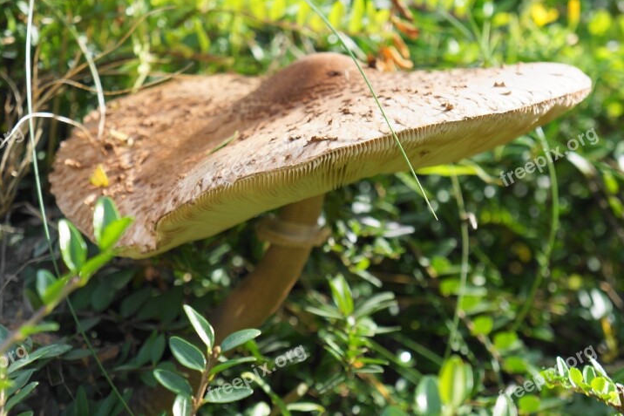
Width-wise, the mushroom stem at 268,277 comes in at 0.015 meters.
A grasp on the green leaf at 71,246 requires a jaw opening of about 0.007 meters.
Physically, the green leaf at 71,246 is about 0.015 meters in length.
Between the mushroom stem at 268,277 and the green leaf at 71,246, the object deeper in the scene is the mushroom stem.
